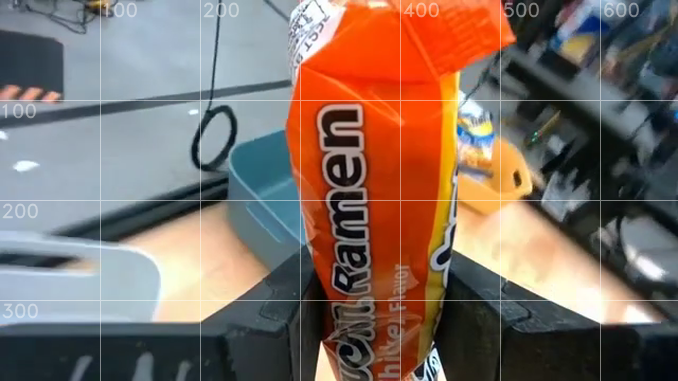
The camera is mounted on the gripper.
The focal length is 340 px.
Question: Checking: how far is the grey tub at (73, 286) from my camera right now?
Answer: 24.2 centimetres

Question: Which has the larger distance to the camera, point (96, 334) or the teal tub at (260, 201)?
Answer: the teal tub at (260, 201)

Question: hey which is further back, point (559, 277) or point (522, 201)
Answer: point (522, 201)

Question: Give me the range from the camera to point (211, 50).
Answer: 207.7 centimetres

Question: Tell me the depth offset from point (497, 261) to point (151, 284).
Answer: -22.6 centimetres

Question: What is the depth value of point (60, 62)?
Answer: 148.8 centimetres

